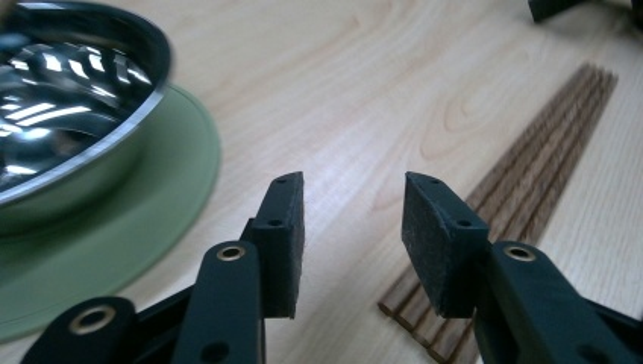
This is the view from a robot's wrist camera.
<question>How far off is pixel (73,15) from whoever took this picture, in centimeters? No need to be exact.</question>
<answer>About 16 cm from the camera.</answer>
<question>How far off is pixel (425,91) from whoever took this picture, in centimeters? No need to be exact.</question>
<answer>About 22 cm from the camera.</answer>
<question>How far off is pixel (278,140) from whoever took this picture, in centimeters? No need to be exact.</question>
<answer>About 18 cm from the camera.</answer>
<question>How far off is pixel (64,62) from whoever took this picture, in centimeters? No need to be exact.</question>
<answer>About 17 cm from the camera.</answer>
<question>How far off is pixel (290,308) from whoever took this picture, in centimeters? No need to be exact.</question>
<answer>About 8 cm from the camera.</answer>
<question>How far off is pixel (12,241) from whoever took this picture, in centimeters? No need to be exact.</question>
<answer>About 13 cm from the camera.</answer>
